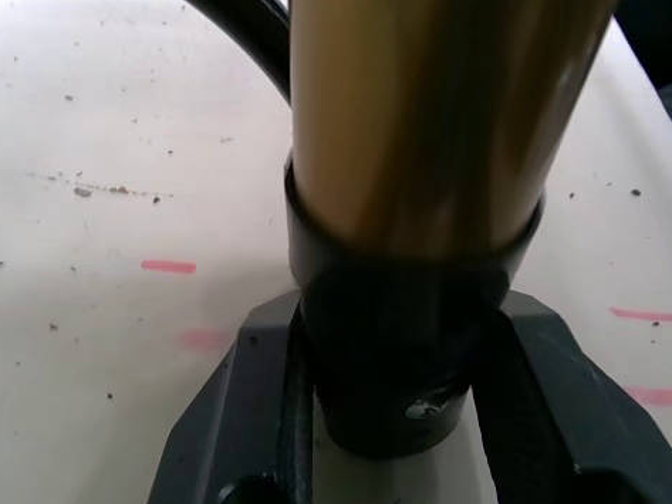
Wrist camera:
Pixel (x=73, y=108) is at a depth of 151 mm.
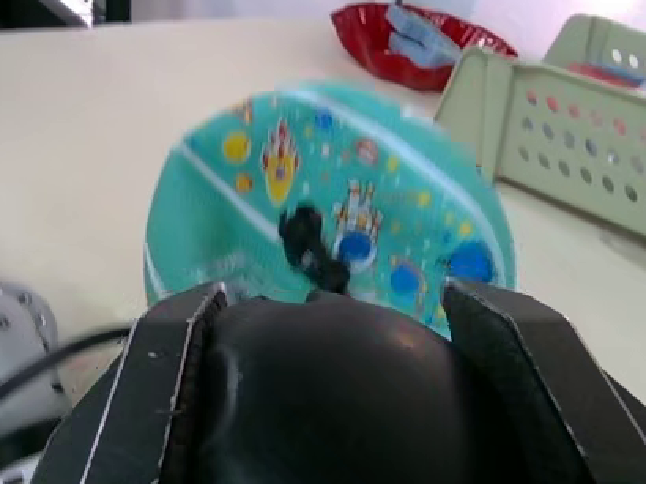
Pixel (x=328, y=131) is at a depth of 273 mm.
